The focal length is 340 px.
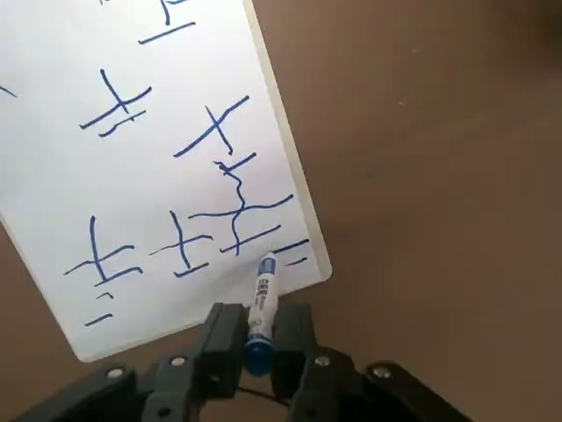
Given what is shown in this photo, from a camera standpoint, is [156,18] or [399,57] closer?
[156,18]

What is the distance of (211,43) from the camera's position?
0.781ft

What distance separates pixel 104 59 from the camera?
0.231m

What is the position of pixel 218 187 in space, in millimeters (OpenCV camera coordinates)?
(-50, -21, 262)

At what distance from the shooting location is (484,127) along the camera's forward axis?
0.911 ft

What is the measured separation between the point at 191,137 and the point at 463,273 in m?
0.262

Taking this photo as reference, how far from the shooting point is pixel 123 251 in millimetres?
263

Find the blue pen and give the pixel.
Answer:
(262,303)

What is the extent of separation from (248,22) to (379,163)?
144mm

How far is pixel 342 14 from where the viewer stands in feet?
0.805

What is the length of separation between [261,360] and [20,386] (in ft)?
0.907

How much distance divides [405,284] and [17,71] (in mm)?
337

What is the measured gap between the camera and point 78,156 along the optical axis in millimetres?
244

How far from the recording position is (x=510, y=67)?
0.882 feet

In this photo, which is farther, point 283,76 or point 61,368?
point 61,368

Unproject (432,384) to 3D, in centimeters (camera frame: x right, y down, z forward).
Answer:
(14.6, 16.7, 33.1)

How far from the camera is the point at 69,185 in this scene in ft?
0.812

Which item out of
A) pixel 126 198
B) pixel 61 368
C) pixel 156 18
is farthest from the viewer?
pixel 61 368
